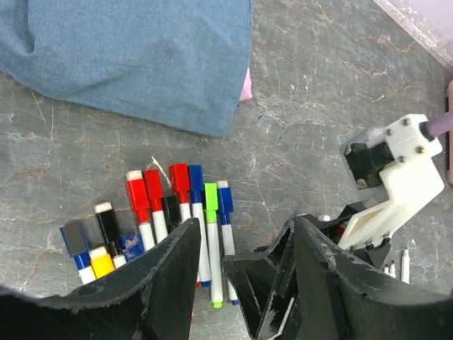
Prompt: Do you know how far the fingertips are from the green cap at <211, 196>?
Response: 14.2cm.

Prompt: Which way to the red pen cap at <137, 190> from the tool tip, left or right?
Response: Left.

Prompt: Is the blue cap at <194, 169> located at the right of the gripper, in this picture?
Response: No.

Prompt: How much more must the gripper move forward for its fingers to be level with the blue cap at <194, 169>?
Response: 11.0cm.

